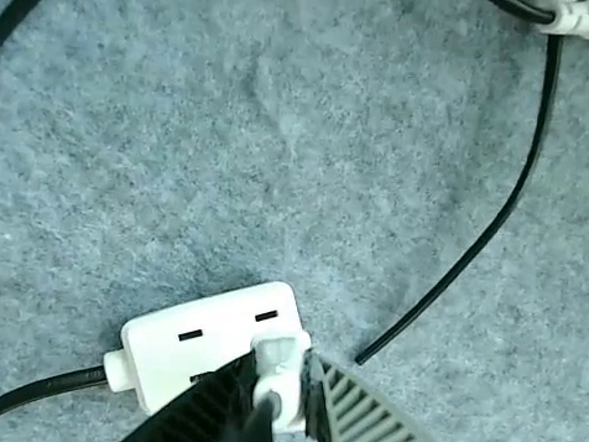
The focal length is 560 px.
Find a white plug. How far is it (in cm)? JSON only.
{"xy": [173, 344], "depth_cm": 15.1}
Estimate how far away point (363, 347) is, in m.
0.19
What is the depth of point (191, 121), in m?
0.15
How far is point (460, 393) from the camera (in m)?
0.21
